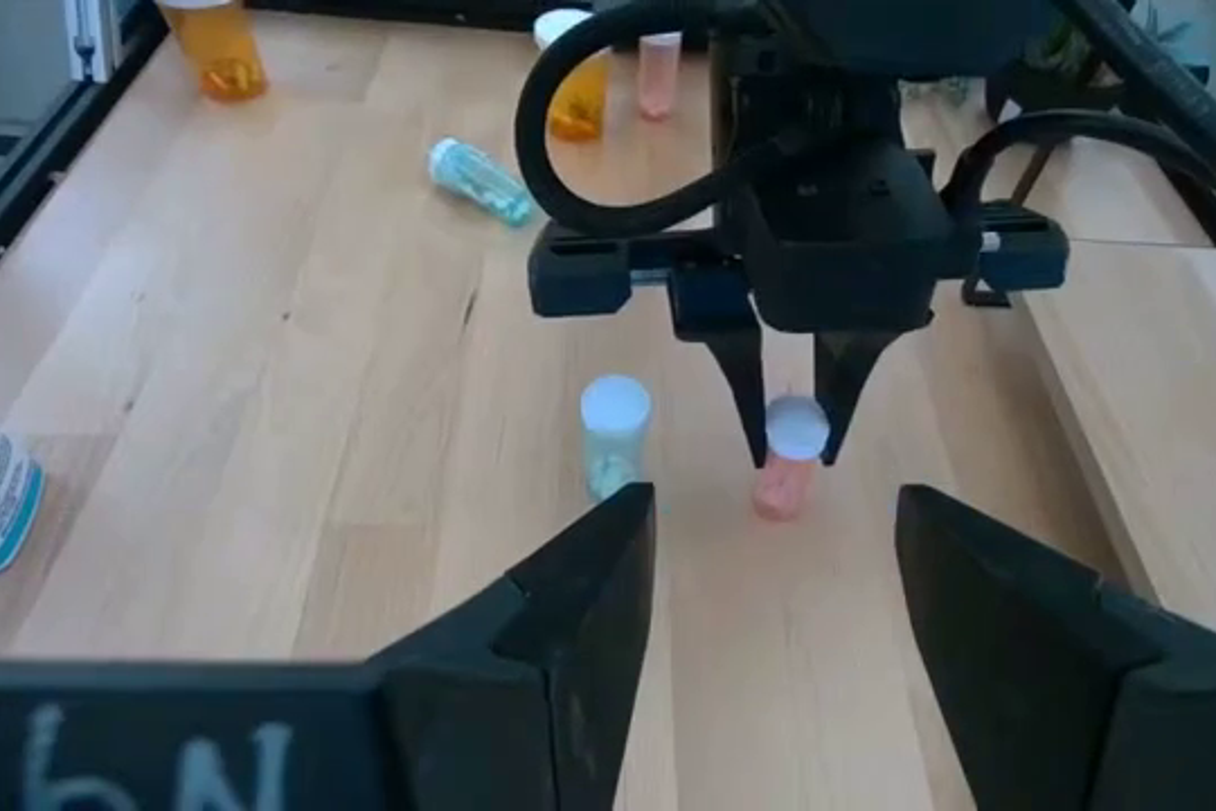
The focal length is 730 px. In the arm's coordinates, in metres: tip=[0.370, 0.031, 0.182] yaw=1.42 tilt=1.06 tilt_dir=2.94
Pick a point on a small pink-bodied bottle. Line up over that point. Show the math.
Small pink-bodied bottle: at (789, 460)
Spot straight below the gripper: (681, 804)
Gap right in the image ≈ 0.034 m
Gap up in the image ≈ 0.112 m
Image right, in the arm's axes = (cos(yaw), sin(yaw)) = (cos(1.42), sin(1.42)) = (0.150, 0.989)
Image up, in the arm's axes = (-sin(yaw), cos(yaw)) = (-0.989, 0.150)
Move = gap right × image right + gap up × image up = 0.034 × (0.150, 0.989) + 0.112 × (-0.989, 0.150) = (-0.106, 0.050) m
Target = tip + move = (0.370, 0.031) + (-0.106, 0.050) = (0.264, 0.081) m
Length of the move = √((-0.106)² + 0.050²) = 0.117 m
Lined up before moving (within 0.02 m)? 0.117 ≥ 0.02, so no
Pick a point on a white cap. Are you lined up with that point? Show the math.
White cap: at (615, 402)
Spot straight below the gripper: (681, 804)
Gap right in the image ≈ -0.035 m
Gap up in the image ≈ 0.124 m
Image right, in the arm's axes = (cos(yaw), sin(yaw)) = (cos(1.42), sin(1.42)) = (0.150, 0.989)
Image up, in the arm's axes = (-sin(yaw), cos(yaw)) = (-0.989, 0.150)
Move = gap right × image right + gap up × image up = -0.035 × (0.150, 0.989) + 0.124 × (-0.989, 0.150) = (-0.128, -0.016) m
Target = tip + move = (0.370, 0.031) + (-0.128, -0.016) = (0.242, 0.015) m
Length of the move = √((-0.128)² + (-0.016)²) = 0.129 m
Lined up (within 0.02 m)? 0.129 ≥ 0.02, so no
